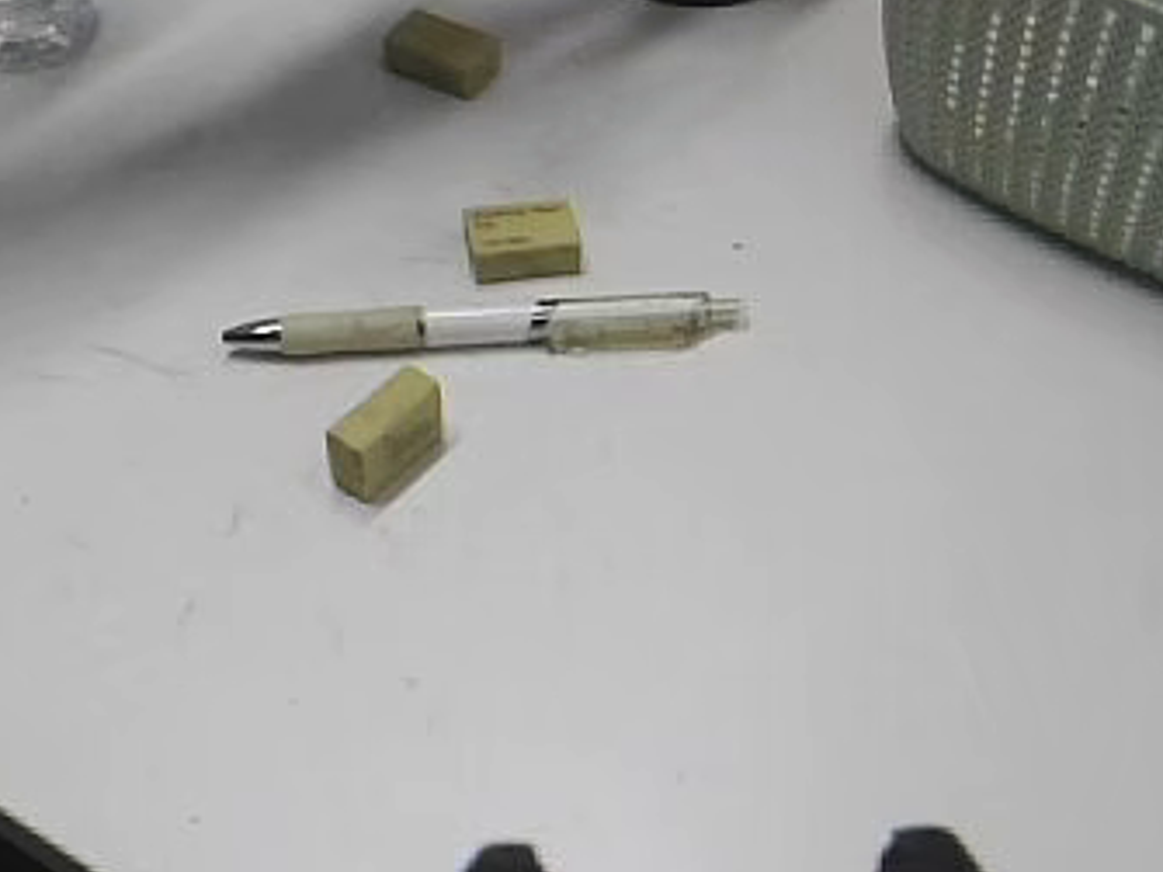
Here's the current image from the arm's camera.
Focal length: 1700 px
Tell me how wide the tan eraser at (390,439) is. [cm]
3.4 centimeters

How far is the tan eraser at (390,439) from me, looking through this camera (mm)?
435 millimeters

